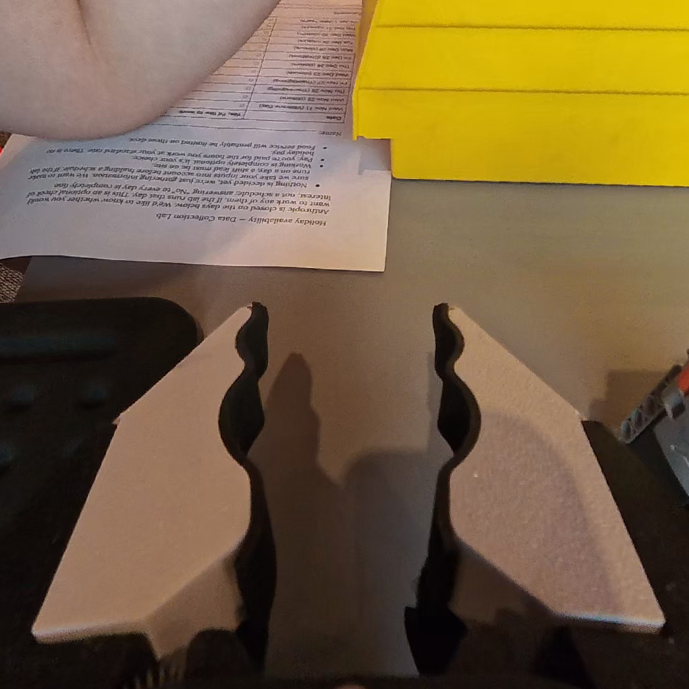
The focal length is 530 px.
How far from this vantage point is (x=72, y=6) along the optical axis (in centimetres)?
22.5

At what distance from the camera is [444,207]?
0.253 m

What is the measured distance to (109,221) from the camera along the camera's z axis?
25.3cm

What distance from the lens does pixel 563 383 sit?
0.196 metres

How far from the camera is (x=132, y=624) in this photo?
0.205 ft

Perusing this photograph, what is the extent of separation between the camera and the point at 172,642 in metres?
0.064

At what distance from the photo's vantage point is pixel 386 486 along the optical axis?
0.176 metres

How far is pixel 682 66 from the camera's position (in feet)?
0.656

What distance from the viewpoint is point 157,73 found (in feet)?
0.817

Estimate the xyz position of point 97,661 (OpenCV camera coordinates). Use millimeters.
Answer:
(-27, 35, 59)
